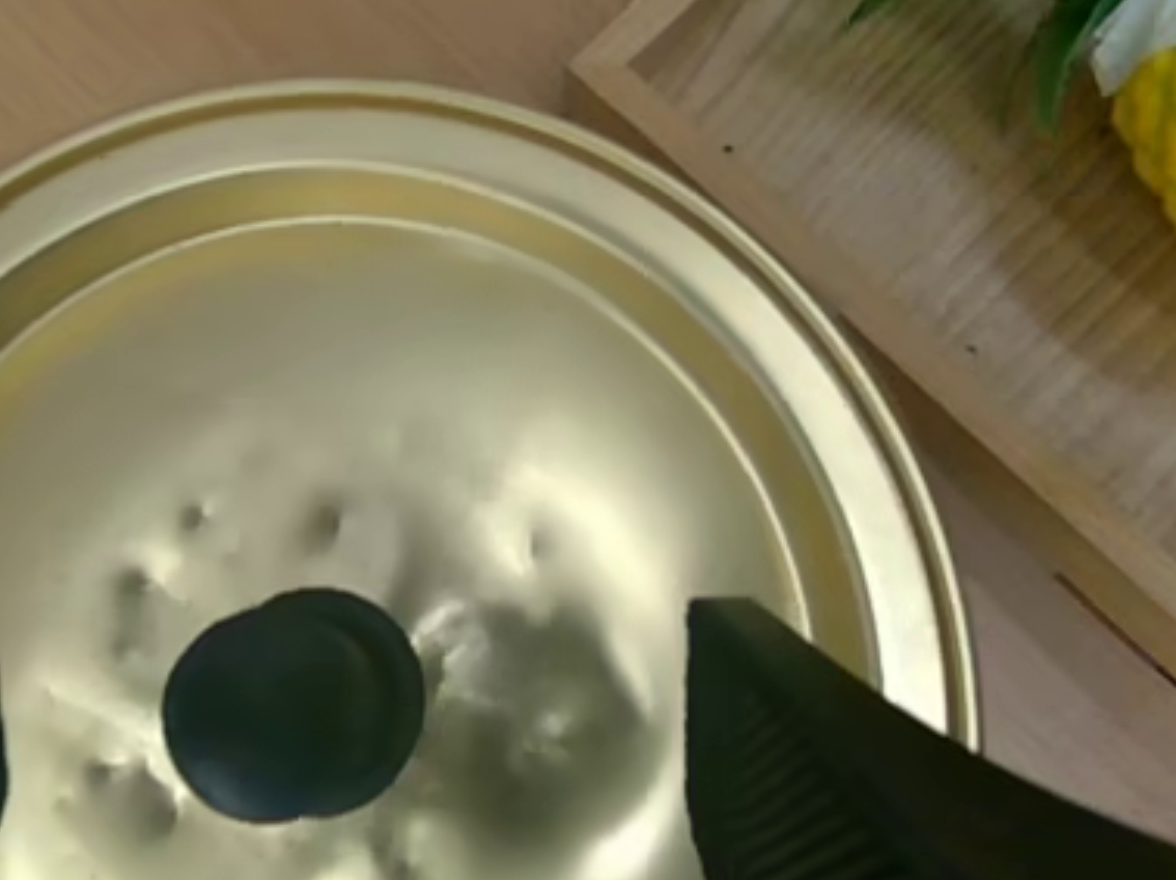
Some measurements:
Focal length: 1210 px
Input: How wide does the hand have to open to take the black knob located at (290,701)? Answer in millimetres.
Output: around 32 millimetres
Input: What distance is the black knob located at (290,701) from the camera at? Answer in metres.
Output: around 0.129 metres
